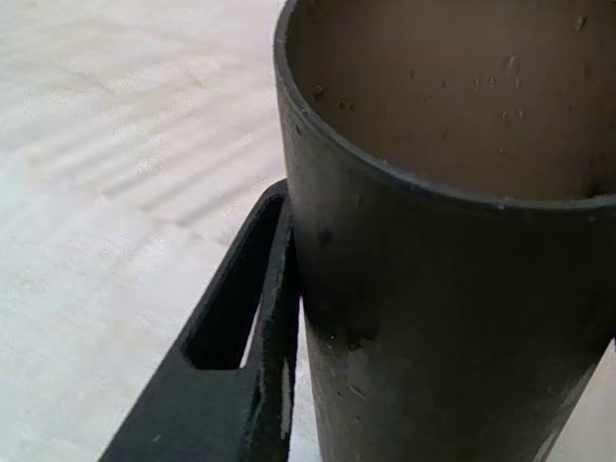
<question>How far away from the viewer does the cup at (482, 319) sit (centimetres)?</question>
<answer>8.4 cm.</answer>
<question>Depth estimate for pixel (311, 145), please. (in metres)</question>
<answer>0.085 m.</answer>
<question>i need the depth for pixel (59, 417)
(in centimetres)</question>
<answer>20.0 cm.</answer>
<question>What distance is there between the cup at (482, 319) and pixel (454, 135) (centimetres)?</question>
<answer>7.4 cm.</answer>
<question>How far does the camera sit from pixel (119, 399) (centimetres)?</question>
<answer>20.2 cm.</answer>
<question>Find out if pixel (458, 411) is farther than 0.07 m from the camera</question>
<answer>Yes.</answer>
